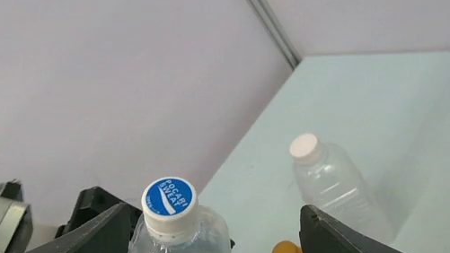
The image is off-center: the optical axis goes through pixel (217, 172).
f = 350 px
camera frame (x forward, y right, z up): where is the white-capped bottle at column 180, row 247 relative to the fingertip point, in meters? [0.057, -0.020, -0.027]
